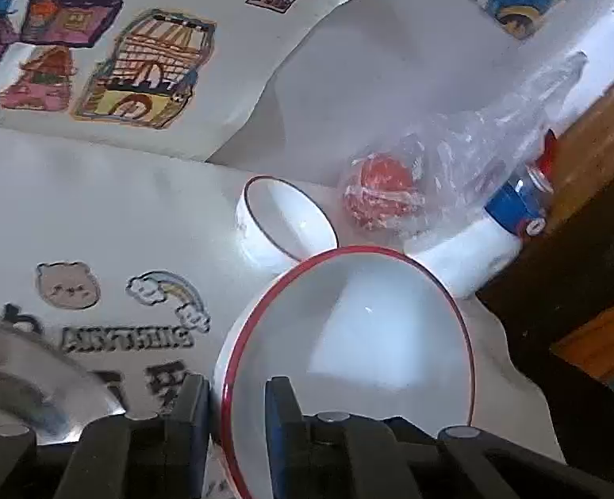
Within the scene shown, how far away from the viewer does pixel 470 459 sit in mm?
86

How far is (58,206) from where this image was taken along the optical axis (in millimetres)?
351

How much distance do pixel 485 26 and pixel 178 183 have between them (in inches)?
12.57

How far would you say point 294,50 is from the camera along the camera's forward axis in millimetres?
442

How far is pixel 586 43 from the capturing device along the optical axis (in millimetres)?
600

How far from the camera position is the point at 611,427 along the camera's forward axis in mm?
1220

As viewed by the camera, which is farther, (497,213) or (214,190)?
(497,213)

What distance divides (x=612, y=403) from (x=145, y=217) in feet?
3.67

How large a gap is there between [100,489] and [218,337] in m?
0.30

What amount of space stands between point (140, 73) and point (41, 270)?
15.7 cm

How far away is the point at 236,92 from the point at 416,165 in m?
0.19

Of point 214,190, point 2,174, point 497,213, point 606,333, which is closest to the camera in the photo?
point 2,174

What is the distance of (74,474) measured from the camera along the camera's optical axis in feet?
0.26

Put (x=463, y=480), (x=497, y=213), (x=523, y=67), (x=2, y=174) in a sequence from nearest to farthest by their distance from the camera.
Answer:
(x=463, y=480) < (x=2, y=174) < (x=497, y=213) < (x=523, y=67)

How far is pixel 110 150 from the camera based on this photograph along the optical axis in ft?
1.37

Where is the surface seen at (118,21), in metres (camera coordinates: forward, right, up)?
(0.346, -0.117, 0.147)

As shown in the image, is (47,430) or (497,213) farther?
(497,213)

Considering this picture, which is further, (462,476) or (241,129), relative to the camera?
(241,129)

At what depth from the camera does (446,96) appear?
1.907 ft

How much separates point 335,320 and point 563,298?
2.554 feet

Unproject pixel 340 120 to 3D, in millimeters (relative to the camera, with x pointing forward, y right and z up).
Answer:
(539, 32, 118)

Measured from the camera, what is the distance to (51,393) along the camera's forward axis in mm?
243

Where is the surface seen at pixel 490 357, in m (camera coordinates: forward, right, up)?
(0.589, 0.191, -0.110)
